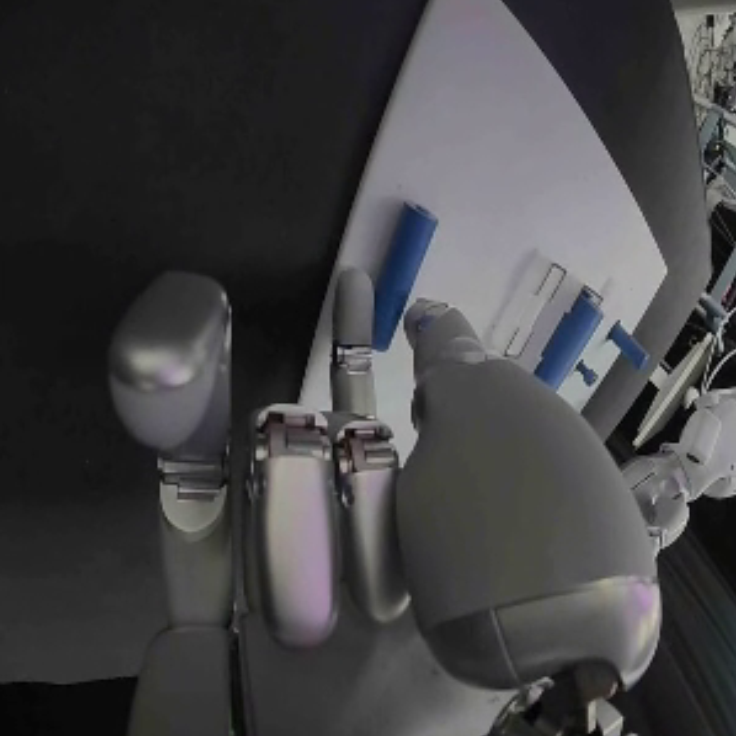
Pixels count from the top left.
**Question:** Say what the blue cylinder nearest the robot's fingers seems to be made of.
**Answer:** Probably plastic

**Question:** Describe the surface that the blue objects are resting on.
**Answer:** They are on a smooth, white or light grey tabletop.

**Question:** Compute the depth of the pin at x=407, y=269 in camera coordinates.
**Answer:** approx. 123 mm

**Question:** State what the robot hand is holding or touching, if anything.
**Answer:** The hand doesn't appear to be holding anything, though its fingertips are close to a blue cylinder.

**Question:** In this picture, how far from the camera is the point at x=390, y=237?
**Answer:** approx. 129 mm

